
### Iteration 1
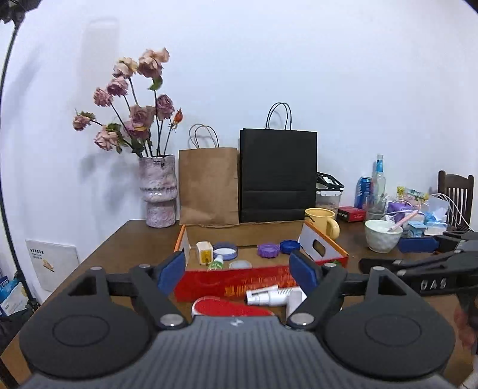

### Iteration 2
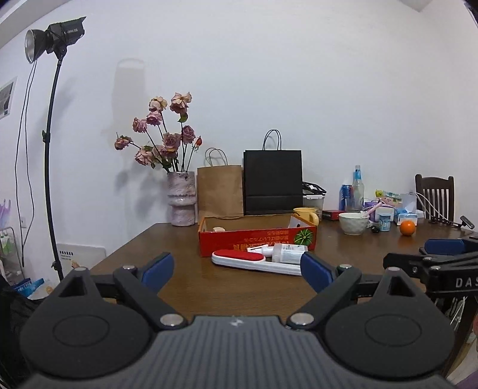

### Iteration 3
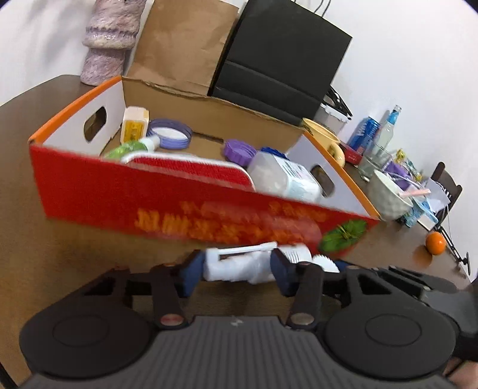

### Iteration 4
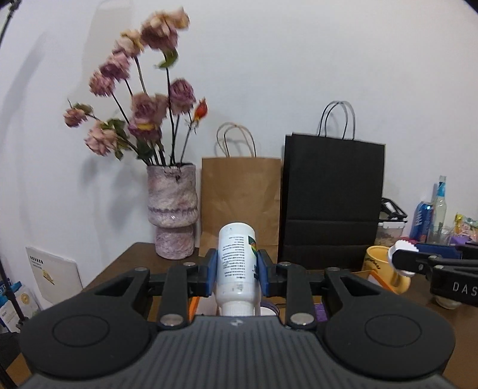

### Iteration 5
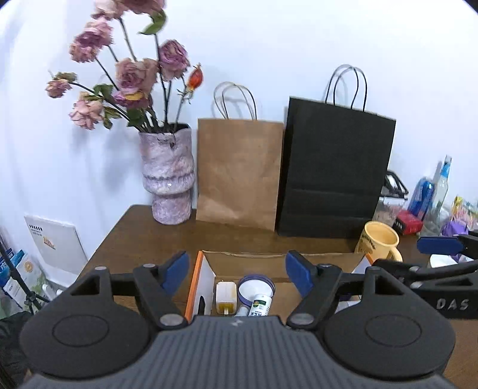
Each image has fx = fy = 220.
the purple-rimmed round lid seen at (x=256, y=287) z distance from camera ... 39 centimeters
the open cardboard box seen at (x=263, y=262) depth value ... 40 centimeters
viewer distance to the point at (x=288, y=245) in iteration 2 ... 53 centimeters
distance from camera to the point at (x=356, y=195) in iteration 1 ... 86 centimeters
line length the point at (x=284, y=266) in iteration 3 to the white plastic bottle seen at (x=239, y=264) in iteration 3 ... 4 centimeters
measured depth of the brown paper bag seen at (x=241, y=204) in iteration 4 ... 56 centimeters
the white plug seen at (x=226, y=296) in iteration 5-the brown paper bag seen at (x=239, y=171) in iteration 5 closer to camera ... the white plug
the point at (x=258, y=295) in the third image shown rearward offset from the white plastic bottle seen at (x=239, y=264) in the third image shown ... 3 centimeters
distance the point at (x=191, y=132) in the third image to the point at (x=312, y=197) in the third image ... 20 centimeters
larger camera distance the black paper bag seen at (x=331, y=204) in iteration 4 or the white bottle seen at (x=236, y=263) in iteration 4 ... the black paper bag
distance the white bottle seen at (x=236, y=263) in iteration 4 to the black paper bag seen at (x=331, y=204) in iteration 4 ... 43 centimeters
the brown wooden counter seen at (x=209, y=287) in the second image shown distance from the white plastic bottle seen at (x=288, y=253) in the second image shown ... 20 centimeters
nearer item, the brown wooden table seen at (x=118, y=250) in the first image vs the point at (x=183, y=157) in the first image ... the brown wooden table seen at (x=118, y=250) in the first image
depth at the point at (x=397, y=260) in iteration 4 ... 17 centimeters
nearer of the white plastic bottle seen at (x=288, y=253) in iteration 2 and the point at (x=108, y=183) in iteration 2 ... the white plastic bottle seen at (x=288, y=253) in iteration 2
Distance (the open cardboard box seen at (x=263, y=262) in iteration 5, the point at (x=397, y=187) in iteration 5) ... 44 centimeters
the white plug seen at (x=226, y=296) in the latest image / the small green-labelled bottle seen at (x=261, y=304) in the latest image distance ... 6 centimeters
